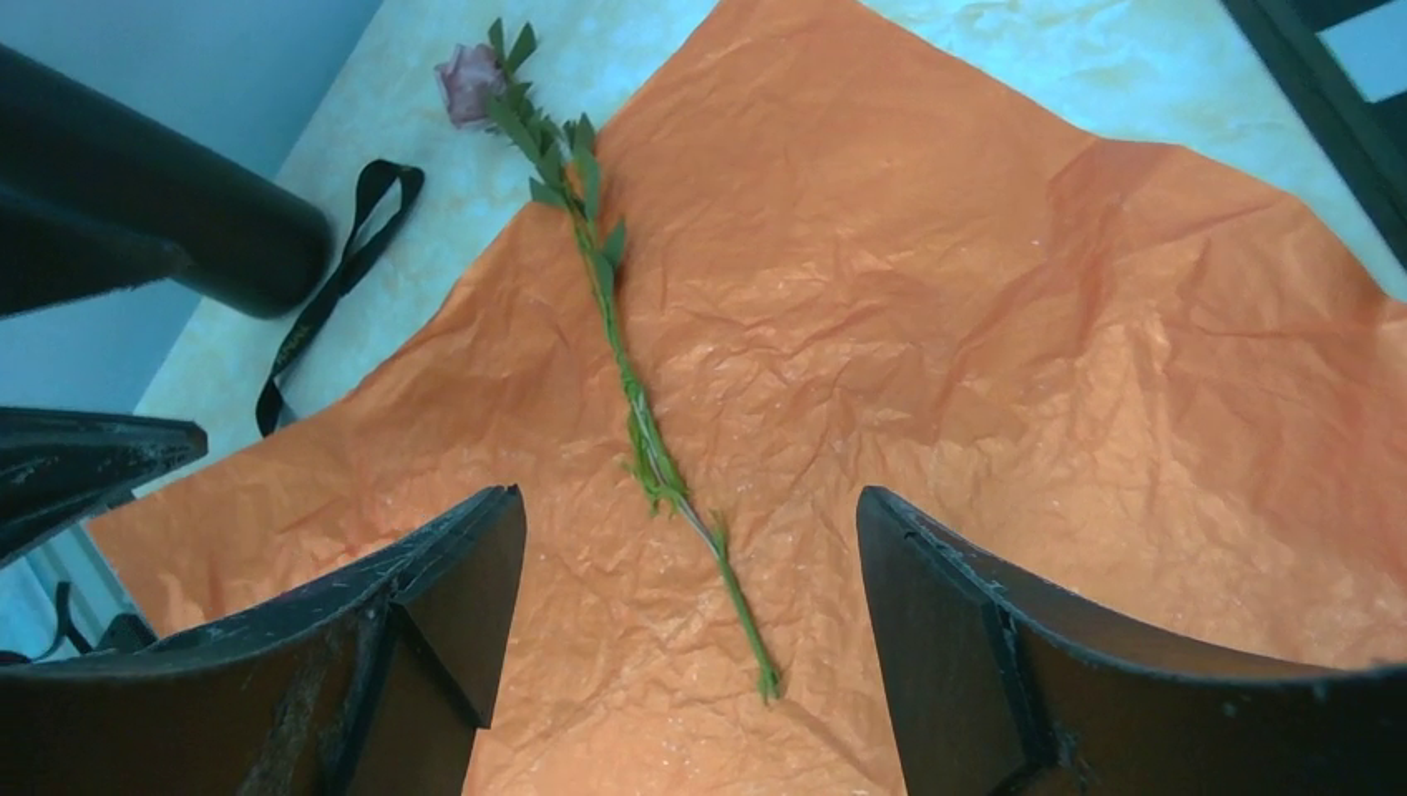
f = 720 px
Q: To grasp the mauve rose, what opening width is needed, in mm?
A: 42 mm
Q: which is deeper the orange paper or the plain black cylindrical vase
A: the plain black cylindrical vase
Q: What depth would a depth sensor at the camera report for the mauve rose, in mm?
A: 481 mm
